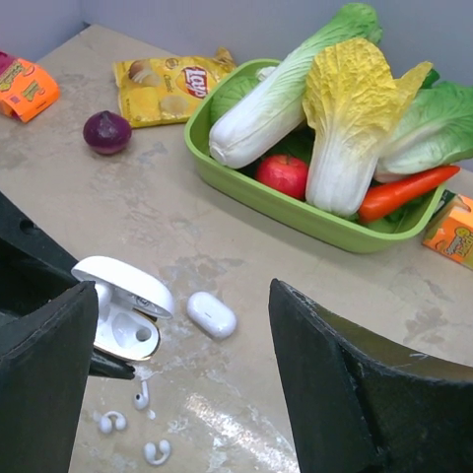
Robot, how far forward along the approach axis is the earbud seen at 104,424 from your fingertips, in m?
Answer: 0.033 m
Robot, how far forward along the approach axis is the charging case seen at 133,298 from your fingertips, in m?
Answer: 0.015 m
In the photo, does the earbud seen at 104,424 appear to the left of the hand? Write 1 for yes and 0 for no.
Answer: 1
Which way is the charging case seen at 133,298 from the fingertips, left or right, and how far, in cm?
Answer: 2.3 cm to the left
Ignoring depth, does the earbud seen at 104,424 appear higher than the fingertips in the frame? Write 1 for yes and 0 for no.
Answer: 0
